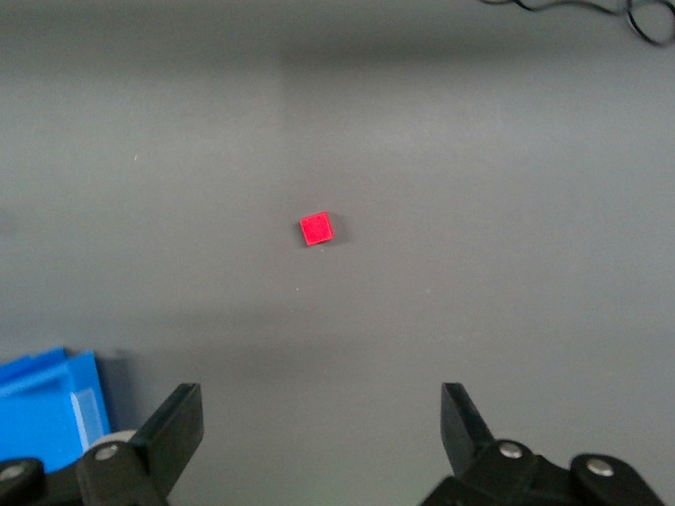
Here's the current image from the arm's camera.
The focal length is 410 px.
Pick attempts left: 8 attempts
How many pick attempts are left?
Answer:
There are 8 attempts left.
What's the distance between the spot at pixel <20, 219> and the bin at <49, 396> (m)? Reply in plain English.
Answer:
The estimated distance from the bin at <49, 396> to the spot at pixel <20, 219> is 0.264 metres.
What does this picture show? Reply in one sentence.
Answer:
A small red cube sits on a plain grey surface, with black gripper fingers and part of a blue object at the edges of the view.
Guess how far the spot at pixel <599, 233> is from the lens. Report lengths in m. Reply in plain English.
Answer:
Seen from the camera, the spot at pixel <599, 233> lies at a depth of 0.571 metres.
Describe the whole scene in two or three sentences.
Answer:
A small red cube lies on a mostly empty grey surface. Two black gripper fingers reach in from the bottom edge, and a blue object, possibly a bin, is partly visible at the lower left. A black cable curls across the top right corner.
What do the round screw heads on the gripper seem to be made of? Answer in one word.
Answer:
Metal
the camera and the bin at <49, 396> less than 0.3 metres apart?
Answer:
nope
